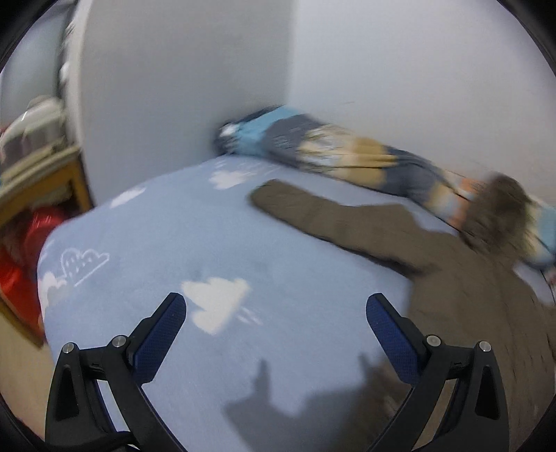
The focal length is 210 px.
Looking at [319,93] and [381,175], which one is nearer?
[381,175]

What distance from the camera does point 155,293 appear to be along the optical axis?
0.782 feet

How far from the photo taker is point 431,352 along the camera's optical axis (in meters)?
0.052

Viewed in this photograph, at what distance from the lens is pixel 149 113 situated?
0.486 m

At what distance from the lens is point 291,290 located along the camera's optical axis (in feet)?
0.893

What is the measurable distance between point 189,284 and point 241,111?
2.703 feet

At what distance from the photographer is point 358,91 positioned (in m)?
0.858

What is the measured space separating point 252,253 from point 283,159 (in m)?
0.459

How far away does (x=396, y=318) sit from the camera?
75 mm

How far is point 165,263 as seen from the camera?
286 millimetres

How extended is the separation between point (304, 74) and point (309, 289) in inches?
46.40

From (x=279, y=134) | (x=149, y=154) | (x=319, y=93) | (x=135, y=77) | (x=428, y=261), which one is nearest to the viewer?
(x=428, y=261)

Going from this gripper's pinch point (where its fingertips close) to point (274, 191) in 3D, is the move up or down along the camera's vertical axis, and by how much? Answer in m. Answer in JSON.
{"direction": "up", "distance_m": 0.126}

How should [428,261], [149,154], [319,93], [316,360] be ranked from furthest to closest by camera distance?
[319,93]
[149,154]
[428,261]
[316,360]

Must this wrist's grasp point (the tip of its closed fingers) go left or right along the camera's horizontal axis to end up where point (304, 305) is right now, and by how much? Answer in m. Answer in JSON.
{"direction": "right", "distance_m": 0.036}

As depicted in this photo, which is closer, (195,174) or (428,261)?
(428,261)

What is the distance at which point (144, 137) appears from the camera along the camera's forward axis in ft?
1.687

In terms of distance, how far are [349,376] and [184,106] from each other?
0.793 metres

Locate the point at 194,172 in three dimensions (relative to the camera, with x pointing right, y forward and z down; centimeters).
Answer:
(-24.6, 58.9, -17.9)

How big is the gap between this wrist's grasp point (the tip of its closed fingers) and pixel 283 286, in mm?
151

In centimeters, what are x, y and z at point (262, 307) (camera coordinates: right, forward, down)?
(-1.6, 24.6, 9.2)

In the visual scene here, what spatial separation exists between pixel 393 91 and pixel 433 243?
0.854m

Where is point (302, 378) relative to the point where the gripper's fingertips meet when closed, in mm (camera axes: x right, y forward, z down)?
(26, 42, 109)

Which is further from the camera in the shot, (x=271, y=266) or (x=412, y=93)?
(x=412, y=93)

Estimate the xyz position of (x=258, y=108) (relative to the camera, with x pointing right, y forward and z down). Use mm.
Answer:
(-86, 905, -595)

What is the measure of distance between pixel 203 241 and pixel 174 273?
0.080 metres

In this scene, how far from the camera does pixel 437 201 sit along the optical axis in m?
0.505
